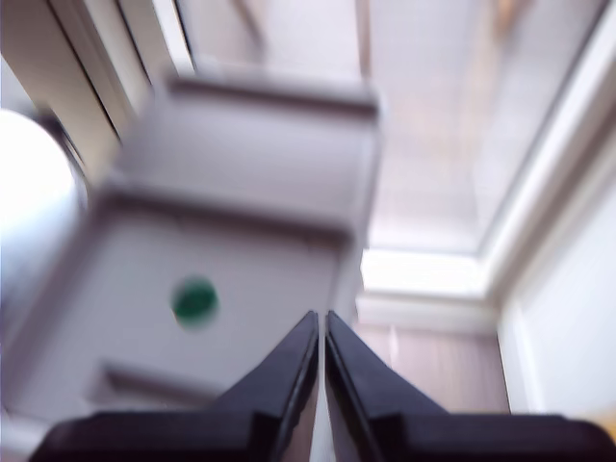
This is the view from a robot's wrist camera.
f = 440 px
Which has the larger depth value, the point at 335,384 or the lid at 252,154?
lid at 252,154

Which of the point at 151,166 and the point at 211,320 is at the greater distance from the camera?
point at 151,166

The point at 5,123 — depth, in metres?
0.462

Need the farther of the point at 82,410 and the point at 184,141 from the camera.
point at 184,141

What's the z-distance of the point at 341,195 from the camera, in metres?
0.383

